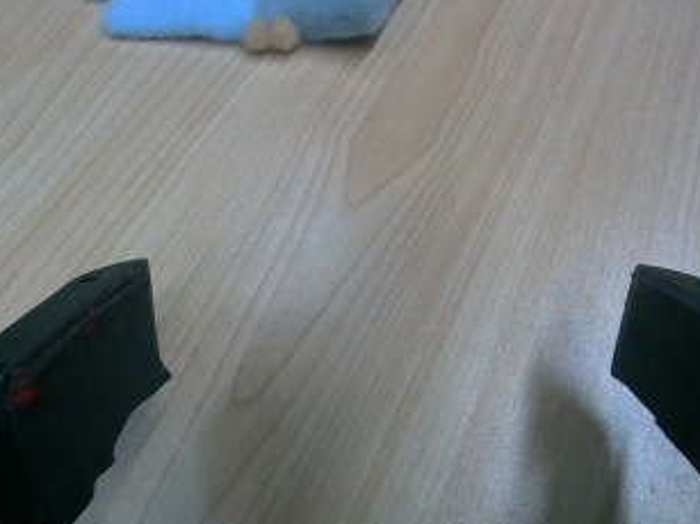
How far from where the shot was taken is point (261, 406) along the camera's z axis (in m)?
0.108

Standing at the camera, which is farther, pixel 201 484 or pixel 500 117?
pixel 500 117

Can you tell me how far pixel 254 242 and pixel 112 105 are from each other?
0.250 ft

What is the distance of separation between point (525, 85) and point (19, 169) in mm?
157

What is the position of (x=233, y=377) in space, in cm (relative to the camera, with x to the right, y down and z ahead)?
(-2.6, 2.6, 11.2)

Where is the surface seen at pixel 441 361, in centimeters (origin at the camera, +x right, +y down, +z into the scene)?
(2.0, 2.2, 11.1)

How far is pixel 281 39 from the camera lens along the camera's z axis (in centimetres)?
16.5

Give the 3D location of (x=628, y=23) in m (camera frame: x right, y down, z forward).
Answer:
(0.092, -0.079, 0.165)

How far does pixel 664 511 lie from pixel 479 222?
0.237ft

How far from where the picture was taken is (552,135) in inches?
5.61

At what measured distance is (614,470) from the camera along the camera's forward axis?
98mm

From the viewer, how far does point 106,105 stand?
0.161 m

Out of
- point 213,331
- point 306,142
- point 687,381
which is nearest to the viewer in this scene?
point 687,381

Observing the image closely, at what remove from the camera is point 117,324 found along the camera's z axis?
7.8cm

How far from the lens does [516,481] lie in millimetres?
98

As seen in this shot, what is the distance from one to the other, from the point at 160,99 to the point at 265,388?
10.5 cm

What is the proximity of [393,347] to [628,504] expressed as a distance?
0.054 metres

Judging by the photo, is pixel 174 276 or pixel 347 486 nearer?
pixel 347 486

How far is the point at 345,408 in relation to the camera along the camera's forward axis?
4.20 inches

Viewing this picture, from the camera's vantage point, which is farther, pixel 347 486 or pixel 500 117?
pixel 500 117

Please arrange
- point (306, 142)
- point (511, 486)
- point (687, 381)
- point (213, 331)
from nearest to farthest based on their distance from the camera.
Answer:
point (687, 381) < point (511, 486) < point (213, 331) < point (306, 142)

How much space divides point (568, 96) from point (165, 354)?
135 mm

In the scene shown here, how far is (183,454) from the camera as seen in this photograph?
10.4 centimetres
